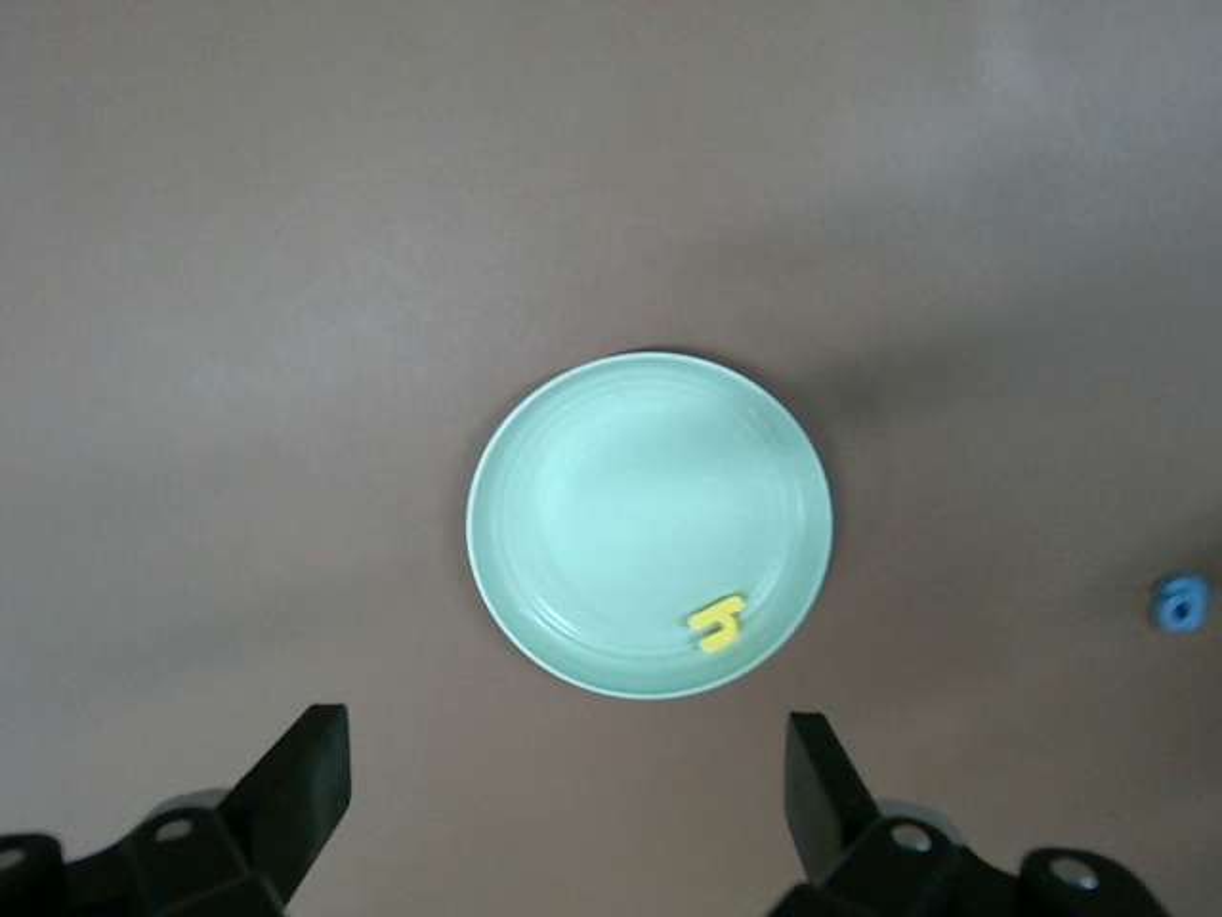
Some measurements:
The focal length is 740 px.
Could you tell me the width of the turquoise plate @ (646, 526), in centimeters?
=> About 19.9 centimetres.
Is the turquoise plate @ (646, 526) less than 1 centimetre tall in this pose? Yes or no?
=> No.
